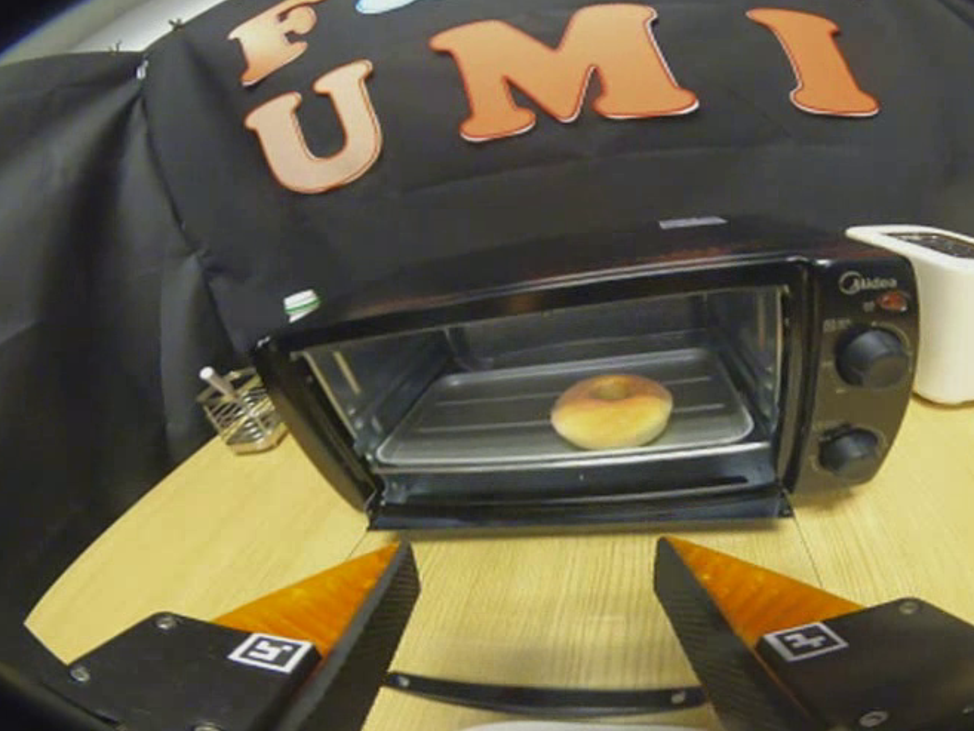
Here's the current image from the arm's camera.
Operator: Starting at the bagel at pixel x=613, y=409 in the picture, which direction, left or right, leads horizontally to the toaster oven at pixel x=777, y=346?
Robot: right
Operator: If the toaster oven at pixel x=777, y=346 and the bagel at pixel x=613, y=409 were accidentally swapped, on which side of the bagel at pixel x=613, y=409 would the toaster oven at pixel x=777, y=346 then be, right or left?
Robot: left
